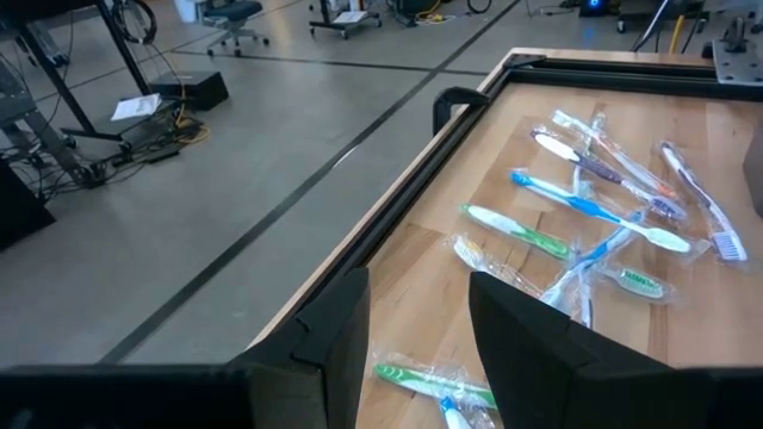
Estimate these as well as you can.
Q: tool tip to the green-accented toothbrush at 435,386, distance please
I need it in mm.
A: 181mm
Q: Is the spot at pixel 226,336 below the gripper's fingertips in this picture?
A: yes
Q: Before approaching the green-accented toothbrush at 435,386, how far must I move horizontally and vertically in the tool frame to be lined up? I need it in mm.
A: 24mm right and 141mm down
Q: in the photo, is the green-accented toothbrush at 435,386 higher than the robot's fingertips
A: no
